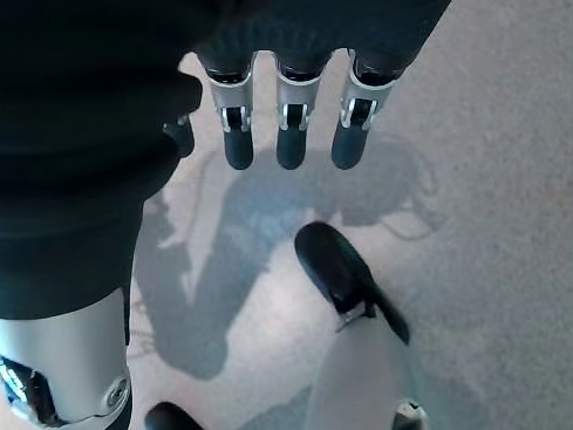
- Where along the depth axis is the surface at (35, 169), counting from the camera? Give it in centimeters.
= 5.9
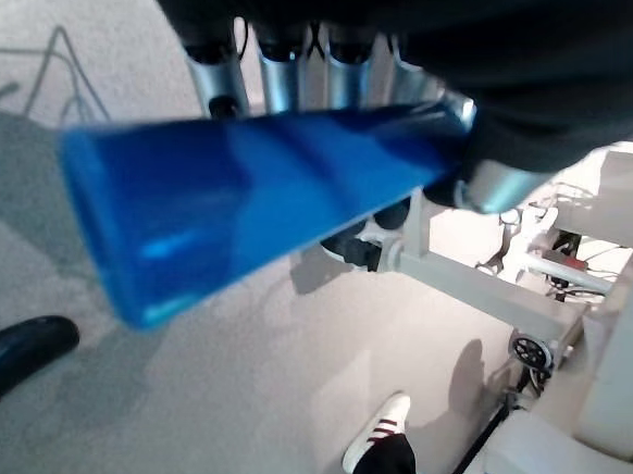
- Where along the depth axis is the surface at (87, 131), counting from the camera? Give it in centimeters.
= 6.2
